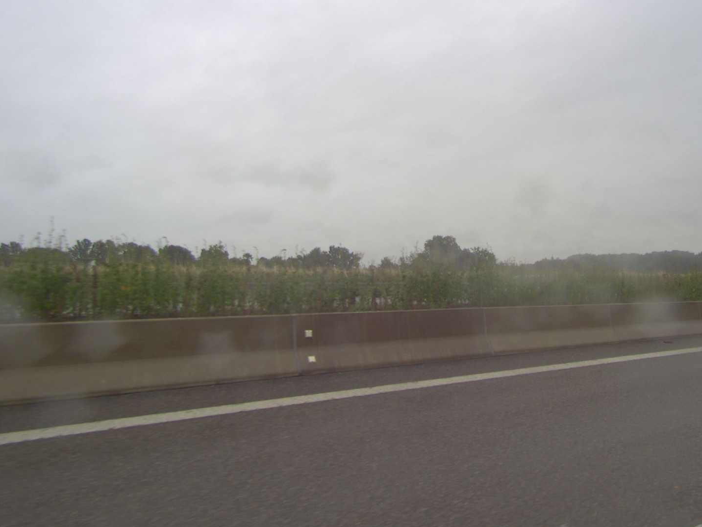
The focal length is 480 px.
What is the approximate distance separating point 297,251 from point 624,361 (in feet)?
19.1

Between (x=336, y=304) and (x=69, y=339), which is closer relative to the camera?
(x=69, y=339)

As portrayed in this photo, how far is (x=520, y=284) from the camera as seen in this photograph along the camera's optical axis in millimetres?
9607

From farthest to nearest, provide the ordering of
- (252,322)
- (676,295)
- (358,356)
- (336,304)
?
(676,295) > (336,304) > (358,356) > (252,322)

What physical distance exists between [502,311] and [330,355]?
3.49m

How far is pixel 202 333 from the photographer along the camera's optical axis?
6.30 m

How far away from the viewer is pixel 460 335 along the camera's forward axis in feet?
26.6

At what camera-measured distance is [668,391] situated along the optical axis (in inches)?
215

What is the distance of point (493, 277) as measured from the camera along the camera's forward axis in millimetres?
9435

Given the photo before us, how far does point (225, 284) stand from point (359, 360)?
217cm

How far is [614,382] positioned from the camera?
6.09 metres

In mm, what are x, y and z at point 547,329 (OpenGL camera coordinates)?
(3764, -1219, -8969)

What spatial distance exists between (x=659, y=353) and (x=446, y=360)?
13.1ft

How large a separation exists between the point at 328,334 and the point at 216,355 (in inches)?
62.3

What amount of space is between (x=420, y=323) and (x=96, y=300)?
460cm

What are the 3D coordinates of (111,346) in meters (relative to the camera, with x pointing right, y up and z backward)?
(-2.77, -0.93, -5.84)

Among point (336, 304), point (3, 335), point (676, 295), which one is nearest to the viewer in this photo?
point (3, 335)

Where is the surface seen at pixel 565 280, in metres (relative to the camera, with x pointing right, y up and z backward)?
(4.65, -0.35, -10.11)

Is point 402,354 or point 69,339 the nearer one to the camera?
point 69,339

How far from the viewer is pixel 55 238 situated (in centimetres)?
653

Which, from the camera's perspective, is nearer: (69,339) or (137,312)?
(69,339)

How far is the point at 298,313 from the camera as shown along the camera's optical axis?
690cm

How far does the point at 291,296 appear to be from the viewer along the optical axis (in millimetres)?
7475
